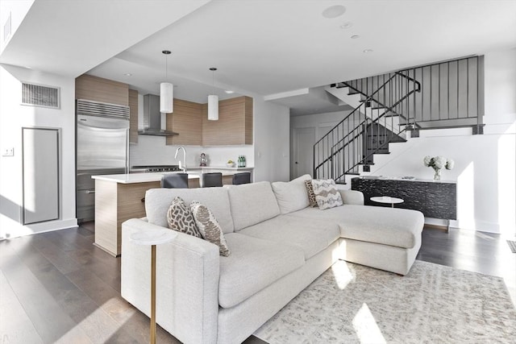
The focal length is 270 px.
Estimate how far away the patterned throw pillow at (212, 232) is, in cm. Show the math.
Edge pixels: (195, 200), (223, 256)
Real span ≈ 43.9 cm
Span in the image = √((223 − 195)² + (256 − 200)²) = 63 px
Depth = focal length × real span / span in the image = 270 × 43.9 / 63 = 188.1 cm
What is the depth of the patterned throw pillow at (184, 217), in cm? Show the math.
Edge pixels: (178, 196), (195, 236)
Real span ≈ 30.5 cm
Span in the image = √((195 − 178)² + (236 − 196)²) = 43 px
Depth = focal length × real span / span in the image = 270 × 30.5 / 43 = 191.5 cm
